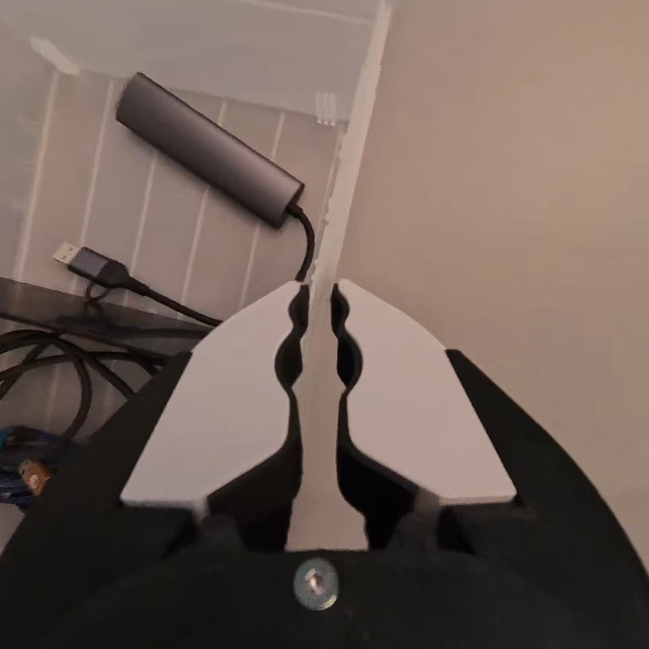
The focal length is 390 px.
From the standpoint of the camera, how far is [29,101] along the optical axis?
216mm

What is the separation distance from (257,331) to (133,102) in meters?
0.179

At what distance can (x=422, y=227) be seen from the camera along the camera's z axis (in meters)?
0.217

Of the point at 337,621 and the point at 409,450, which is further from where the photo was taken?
the point at 409,450

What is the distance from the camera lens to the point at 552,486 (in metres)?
0.067

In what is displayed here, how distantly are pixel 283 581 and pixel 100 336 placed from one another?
14.1cm

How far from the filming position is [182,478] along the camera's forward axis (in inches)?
2.68

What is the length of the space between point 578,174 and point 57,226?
299mm

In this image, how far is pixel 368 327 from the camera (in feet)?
0.344

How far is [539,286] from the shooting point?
214mm

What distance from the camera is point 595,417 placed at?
218 mm

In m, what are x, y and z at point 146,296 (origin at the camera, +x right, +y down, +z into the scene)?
(-0.105, -0.017, 0.231)

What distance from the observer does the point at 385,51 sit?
0.690 ft

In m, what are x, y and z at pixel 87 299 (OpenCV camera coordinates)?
(-0.135, -0.015, 0.222)

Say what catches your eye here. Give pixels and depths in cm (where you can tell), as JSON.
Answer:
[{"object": "grey table", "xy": [563, 195], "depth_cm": 20.9}, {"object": "grey USB hub", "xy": [209, 150], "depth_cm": 20.5}, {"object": "clear plastic bin", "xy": [361, 94]}, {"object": "USB plug", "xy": [87, 262], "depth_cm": 22.3}, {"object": "blue cable", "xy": [1, 475]}, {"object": "black divider", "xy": [6, 297]}]

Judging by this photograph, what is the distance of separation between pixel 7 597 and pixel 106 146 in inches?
9.47

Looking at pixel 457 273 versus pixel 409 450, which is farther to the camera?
pixel 457 273
